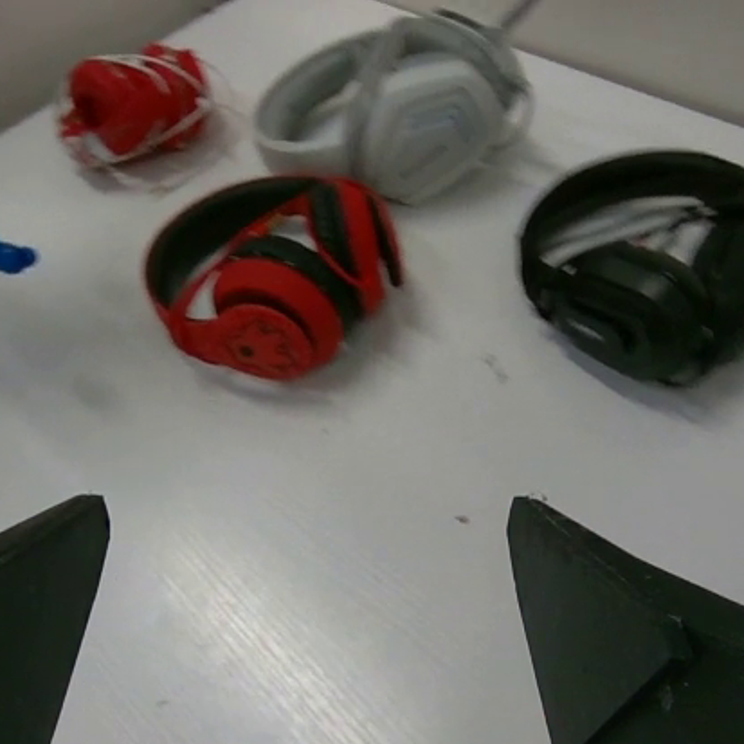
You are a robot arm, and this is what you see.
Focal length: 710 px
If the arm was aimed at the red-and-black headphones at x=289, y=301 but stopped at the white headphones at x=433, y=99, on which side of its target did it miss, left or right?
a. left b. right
b. right
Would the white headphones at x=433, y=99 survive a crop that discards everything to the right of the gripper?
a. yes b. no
b. no
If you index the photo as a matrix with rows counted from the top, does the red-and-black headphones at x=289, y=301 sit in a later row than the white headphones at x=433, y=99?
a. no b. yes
b. yes
